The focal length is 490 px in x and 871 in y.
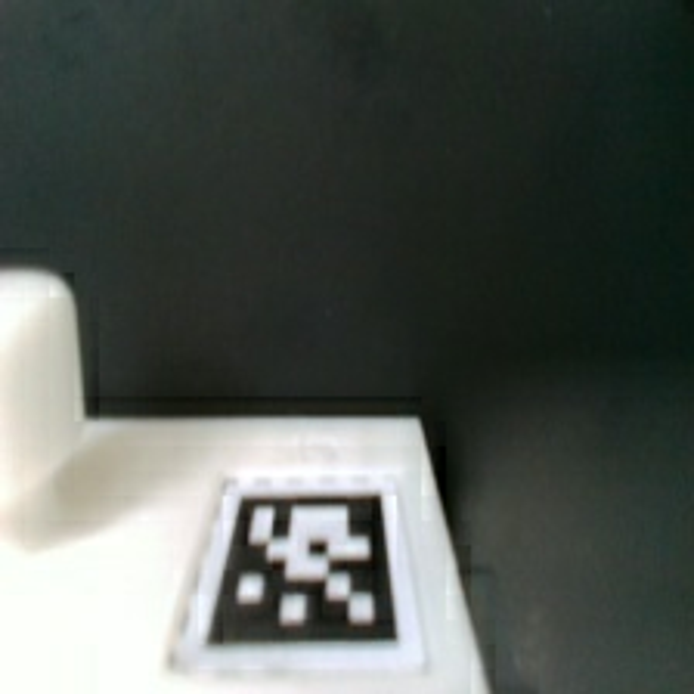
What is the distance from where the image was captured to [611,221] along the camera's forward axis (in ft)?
0.317

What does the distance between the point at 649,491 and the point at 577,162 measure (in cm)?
4.4

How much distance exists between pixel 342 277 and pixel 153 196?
1.51 inches

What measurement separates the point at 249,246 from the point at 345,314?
0.068 ft

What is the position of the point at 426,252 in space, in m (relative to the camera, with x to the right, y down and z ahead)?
(0.015, -0.010, 0.098)

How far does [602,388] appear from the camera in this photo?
10.2 centimetres

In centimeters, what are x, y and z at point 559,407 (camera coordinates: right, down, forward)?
(4.3, 0.8, 10.3)

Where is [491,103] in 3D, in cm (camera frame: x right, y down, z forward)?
(2.6, -2.5, 9.3)

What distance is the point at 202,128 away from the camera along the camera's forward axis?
0.095 m

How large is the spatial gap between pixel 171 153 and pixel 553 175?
7.4 cm

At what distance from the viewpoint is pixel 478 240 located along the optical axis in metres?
0.098

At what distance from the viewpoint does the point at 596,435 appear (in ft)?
0.341

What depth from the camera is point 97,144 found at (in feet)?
0.314

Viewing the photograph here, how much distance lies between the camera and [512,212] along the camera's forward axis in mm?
97

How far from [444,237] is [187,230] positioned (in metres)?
0.051

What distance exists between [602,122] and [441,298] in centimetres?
3.5

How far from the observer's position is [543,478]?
0.346ft

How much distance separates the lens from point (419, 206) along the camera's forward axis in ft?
0.317
